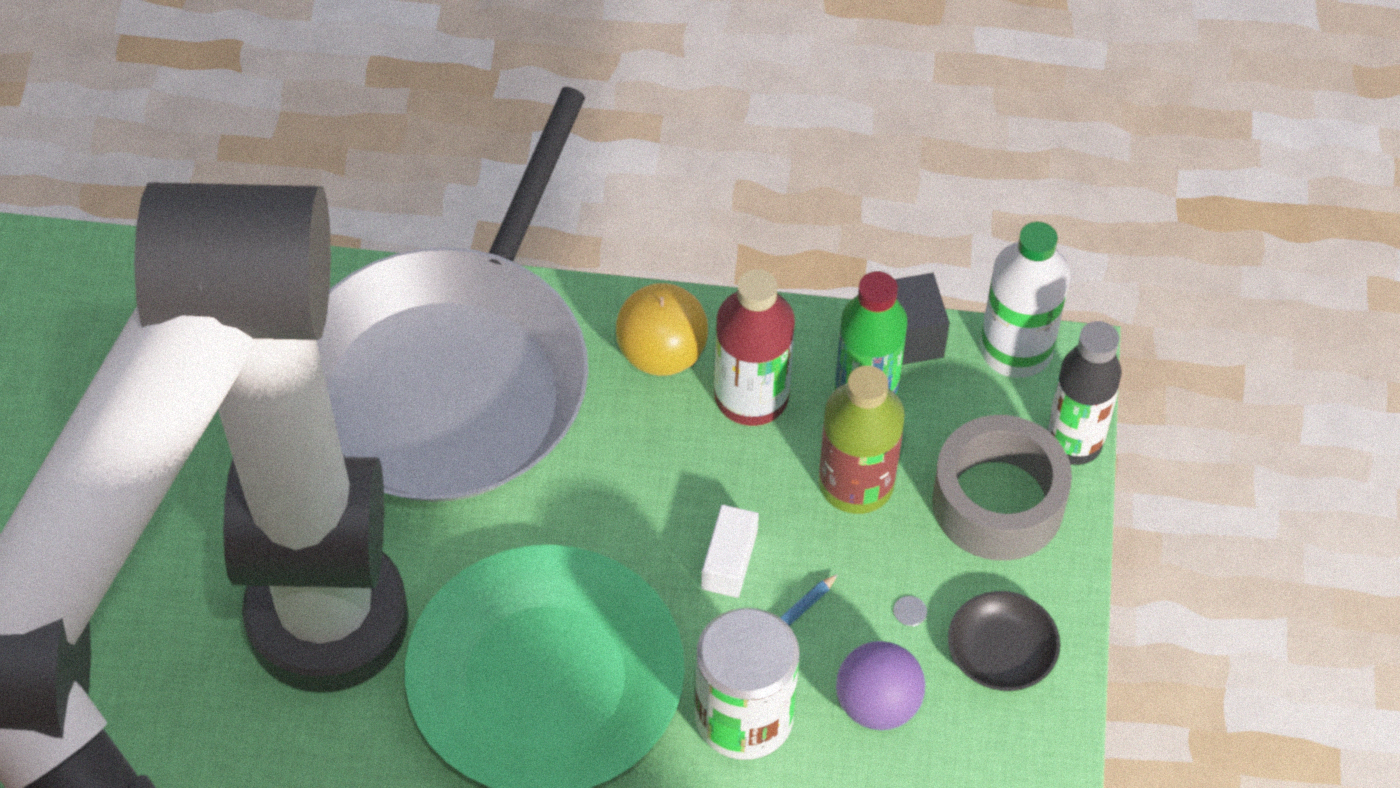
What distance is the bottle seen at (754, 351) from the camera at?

2.08 m.

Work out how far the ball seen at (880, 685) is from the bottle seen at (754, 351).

0.28 m.

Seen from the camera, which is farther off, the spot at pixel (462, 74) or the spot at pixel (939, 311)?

The spot at pixel (462, 74).

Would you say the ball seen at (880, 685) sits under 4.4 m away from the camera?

Yes.

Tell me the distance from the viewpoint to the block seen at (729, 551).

2.07 m.

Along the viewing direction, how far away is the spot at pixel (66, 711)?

1.64 m.

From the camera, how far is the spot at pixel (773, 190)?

3.26 m.

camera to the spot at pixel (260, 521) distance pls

1.88 m.

